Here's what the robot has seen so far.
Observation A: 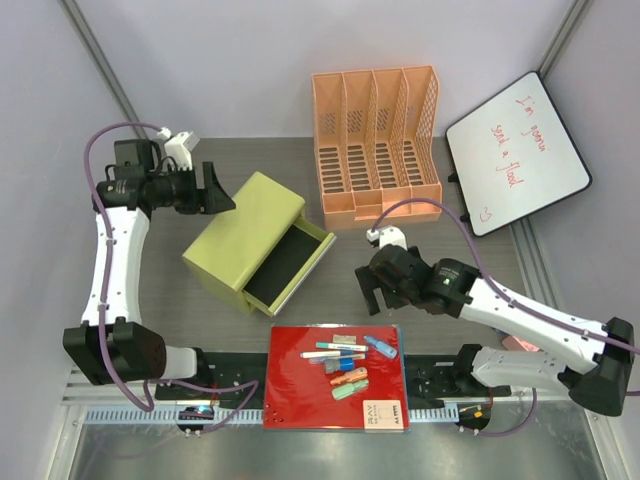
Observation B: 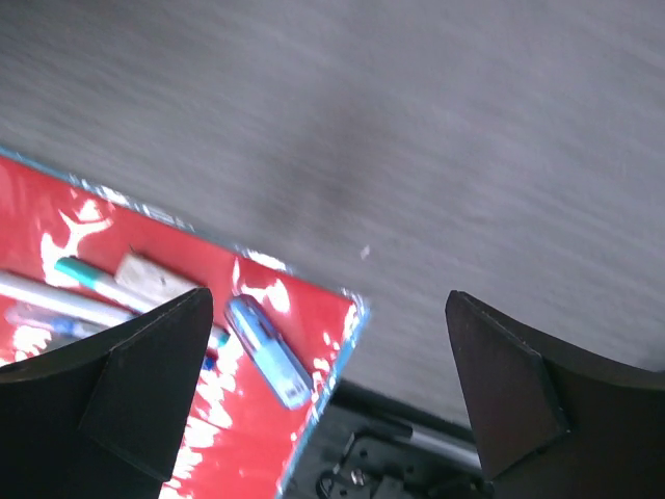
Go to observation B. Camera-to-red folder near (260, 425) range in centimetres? Roughly 28.9 centimeters.
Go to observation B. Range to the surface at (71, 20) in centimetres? I'd estimate 24.6 centimeters.
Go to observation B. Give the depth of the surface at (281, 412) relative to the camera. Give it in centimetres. 29.0 centimeters from the camera.
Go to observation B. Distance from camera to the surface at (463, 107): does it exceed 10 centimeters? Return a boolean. true
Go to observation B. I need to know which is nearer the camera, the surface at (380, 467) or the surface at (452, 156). The surface at (452, 156) is nearer the lens.
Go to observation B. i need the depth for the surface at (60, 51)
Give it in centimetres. Around 25.0 centimeters.
